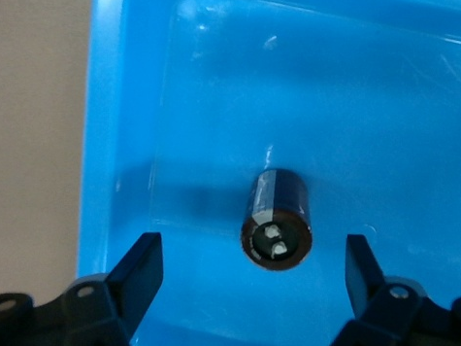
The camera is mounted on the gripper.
Q1. To blur out the part of the blue tray at (416, 87) for privacy, which half of the image can stay sharp, right or left?
A1. Left.

Q2. Of the left or right border of the picture, which does the blue tray at (416, 87) sit away from?
A2. Left.

